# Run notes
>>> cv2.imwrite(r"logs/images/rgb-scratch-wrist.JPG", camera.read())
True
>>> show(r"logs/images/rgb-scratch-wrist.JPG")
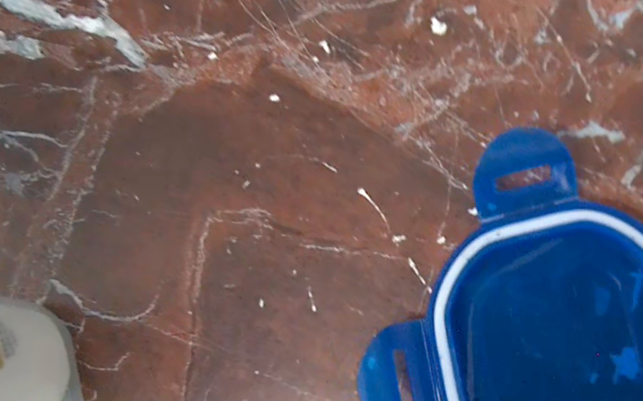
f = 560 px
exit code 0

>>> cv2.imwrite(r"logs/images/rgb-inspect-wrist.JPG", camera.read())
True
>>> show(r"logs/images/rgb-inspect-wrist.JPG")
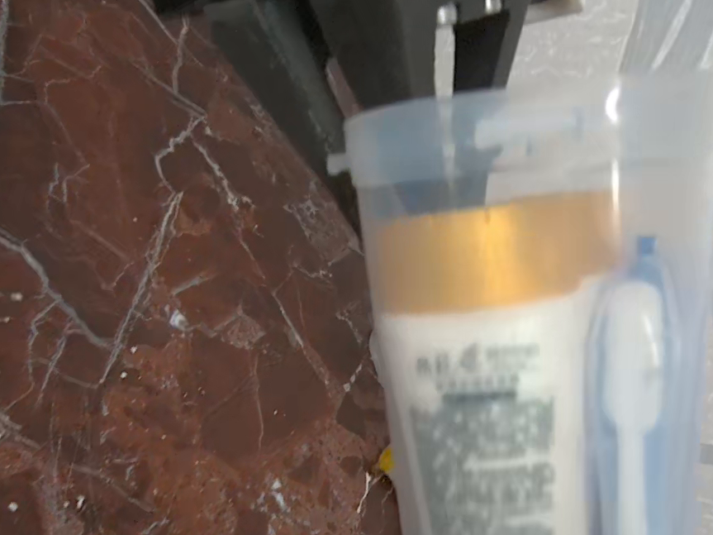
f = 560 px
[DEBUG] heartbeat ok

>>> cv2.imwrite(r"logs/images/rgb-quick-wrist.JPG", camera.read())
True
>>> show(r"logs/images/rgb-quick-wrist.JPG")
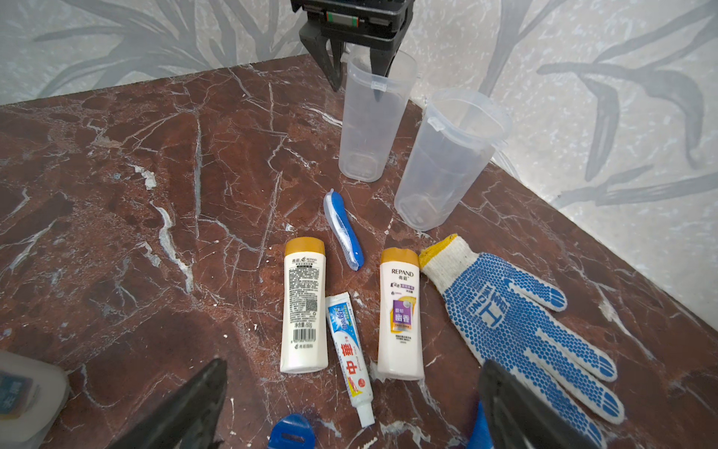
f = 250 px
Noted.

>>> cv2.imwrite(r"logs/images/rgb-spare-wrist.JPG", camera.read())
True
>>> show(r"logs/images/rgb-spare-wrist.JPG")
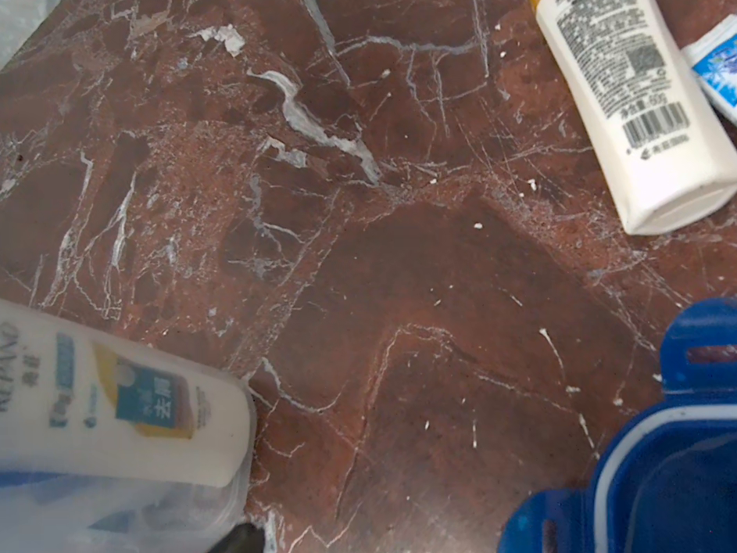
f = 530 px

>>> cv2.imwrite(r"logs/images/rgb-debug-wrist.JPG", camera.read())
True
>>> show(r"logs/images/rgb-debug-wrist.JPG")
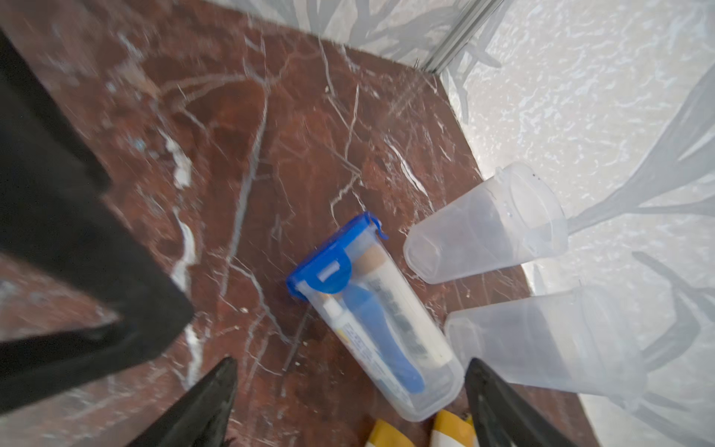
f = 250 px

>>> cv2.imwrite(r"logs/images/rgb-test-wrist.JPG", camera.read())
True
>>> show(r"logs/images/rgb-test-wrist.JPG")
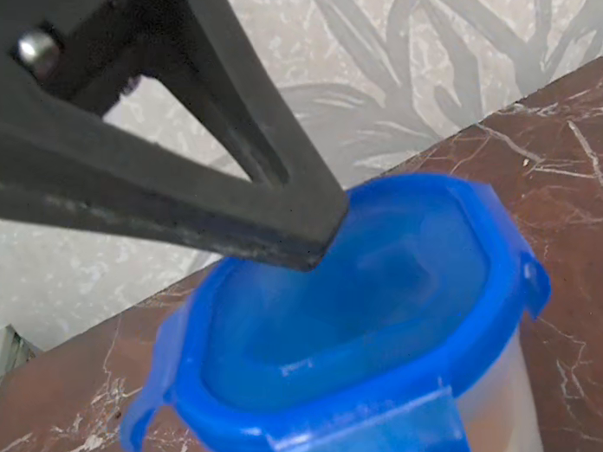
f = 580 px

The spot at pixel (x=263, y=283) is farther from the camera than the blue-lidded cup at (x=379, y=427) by 5 centimeters.
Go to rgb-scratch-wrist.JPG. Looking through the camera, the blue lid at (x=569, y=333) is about 17 centimeters away.
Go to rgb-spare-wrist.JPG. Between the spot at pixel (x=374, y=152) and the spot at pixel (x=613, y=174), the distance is 12 centimeters.
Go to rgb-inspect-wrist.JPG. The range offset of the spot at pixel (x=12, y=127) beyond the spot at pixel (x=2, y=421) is 8 centimeters.
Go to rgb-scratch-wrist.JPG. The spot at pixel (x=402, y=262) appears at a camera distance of 19 centimeters.
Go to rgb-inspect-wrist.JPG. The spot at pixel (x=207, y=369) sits 34 centimeters from the camera.
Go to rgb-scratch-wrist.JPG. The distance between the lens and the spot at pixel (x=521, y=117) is 19 centimeters.
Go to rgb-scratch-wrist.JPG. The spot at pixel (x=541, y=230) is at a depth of 17 centimeters.
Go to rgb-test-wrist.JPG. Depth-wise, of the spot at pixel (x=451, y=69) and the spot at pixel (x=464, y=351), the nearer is the spot at pixel (x=464, y=351).
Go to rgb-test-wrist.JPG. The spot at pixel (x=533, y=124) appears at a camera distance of 47 centimeters.
